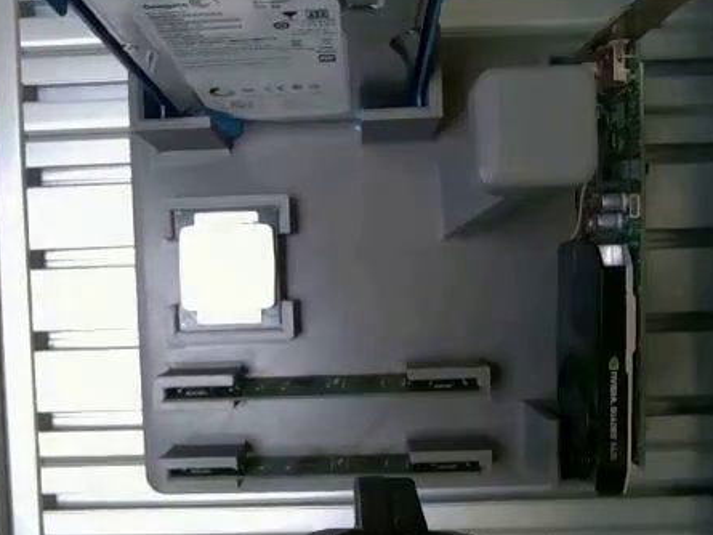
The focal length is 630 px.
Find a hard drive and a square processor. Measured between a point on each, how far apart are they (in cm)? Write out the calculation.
Hard drive: at (250, 48), depth ≈ 20.8 cm
Square processor: at (225, 268), depth ≈ 28.0 cm
Difference in the image plane ≈ 7.0 cm
Depth difference = 28.0 − 20.8 = 7.2 cm
Straight-line distance = √(difference in the image plane² + depth difference²) = √(7.0² + 7.2²) = 10.0 cm
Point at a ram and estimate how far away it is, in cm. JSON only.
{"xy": [322, 462], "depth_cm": 28.9}
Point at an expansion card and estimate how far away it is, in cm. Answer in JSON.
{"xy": [604, 351], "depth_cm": 21.8}
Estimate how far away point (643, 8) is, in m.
0.180
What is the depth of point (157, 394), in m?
0.272
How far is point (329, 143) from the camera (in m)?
0.290
